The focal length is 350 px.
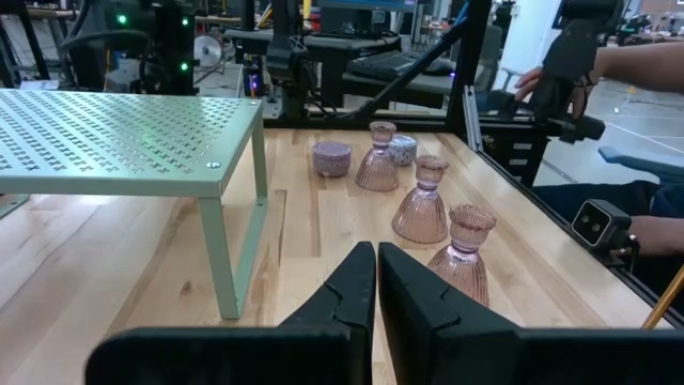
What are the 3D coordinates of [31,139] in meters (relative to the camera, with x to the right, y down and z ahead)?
(-0.247, -0.044, 0.270)

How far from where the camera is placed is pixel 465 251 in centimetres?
30.5

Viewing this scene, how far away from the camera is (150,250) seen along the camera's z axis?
0.356m

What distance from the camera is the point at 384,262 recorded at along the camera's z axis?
0.304ft

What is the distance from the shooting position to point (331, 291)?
7.2 cm

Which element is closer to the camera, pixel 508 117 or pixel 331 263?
pixel 331 263

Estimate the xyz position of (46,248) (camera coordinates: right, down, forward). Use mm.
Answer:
(-300, 53, 344)

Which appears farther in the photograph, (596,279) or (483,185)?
(483,185)

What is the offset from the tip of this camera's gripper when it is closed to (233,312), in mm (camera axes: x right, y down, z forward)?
(-103, 78, 178)

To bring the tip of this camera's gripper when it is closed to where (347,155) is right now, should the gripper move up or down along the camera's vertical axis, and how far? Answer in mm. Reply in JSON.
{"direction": "up", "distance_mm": 84}

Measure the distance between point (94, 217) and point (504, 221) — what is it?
0.519 metres

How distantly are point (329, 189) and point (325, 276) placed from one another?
187mm

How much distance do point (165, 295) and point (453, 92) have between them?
2.269 feet

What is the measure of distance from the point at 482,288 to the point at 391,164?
0.822 ft

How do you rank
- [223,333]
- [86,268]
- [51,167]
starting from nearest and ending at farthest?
[223,333]
[51,167]
[86,268]

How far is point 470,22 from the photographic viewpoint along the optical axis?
68.7 cm

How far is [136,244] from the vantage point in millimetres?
363

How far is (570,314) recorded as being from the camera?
329mm

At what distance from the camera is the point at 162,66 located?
46.1cm

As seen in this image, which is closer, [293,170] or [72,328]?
[72,328]

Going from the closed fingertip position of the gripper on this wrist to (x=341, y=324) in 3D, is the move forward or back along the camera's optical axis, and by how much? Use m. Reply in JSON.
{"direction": "back", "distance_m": 0.051}

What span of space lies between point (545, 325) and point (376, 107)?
2.005 ft

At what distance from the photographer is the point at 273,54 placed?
26.05 inches

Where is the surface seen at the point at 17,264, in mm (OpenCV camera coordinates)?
(-309, 65, 323)

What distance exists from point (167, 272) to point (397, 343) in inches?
12.25

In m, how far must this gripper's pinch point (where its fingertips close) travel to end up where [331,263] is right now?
0.263

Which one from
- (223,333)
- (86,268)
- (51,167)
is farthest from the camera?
(86,268)
